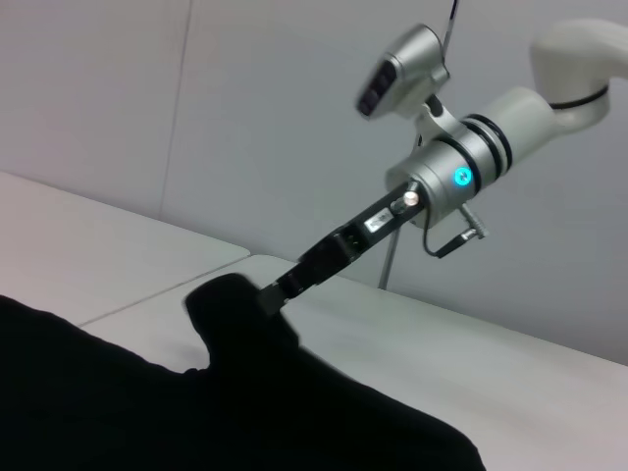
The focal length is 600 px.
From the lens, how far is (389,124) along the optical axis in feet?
2.652

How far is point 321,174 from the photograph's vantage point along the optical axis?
850mm

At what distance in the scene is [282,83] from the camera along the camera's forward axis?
33.02 inches

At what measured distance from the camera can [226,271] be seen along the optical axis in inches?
30.46

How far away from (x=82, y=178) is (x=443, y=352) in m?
0.631

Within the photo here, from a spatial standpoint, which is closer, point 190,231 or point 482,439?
point 482,439

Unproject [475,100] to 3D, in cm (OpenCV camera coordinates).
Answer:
(21.6, -17.8, 77.3)

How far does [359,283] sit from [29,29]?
0.639m

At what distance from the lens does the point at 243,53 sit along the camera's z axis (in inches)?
33.26

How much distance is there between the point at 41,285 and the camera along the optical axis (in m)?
0.608

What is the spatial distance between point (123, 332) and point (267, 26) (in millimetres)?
483

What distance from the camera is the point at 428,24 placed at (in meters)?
0.769

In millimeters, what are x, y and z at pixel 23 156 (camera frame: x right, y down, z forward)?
(-464, -135, 987)

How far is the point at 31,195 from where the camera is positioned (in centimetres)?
90.8

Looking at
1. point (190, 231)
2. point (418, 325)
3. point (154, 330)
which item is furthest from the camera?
point (190, 231)

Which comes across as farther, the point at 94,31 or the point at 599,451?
the point at 94,31

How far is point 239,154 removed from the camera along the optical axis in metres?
0.879

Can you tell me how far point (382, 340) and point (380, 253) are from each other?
0.680 ft

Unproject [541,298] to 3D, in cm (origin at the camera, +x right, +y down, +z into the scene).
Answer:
(30.9, 7.9, 79.8)

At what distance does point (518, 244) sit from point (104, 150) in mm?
631

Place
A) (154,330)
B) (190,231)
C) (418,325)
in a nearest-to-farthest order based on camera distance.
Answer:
(154,330) → (418,325) → (190,231)

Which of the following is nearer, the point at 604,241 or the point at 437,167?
the point at 437,167

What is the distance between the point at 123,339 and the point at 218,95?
0.449m
